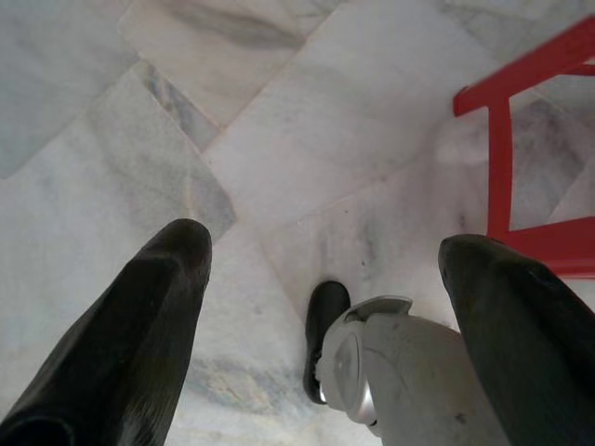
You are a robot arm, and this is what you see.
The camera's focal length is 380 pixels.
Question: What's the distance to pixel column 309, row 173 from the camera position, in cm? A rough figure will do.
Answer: 64 centimetres or so.

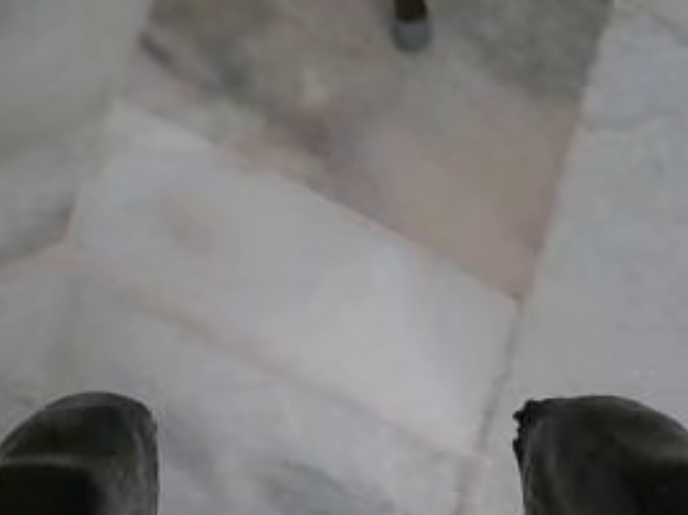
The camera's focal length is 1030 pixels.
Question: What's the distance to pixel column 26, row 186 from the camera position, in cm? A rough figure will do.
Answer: 69 centimetres or so.

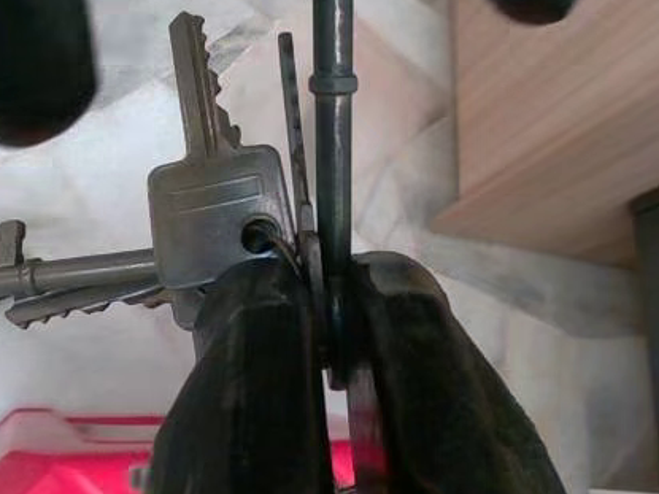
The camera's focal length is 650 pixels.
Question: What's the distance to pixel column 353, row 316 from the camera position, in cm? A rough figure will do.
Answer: 8 centimetres or so.

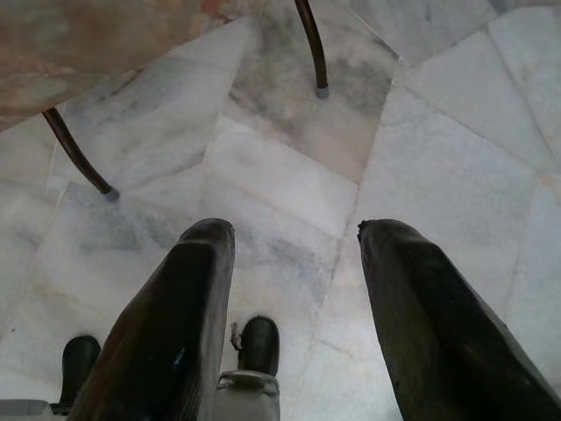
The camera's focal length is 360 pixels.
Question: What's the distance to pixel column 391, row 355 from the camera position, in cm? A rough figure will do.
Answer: 8 centimetres or so.

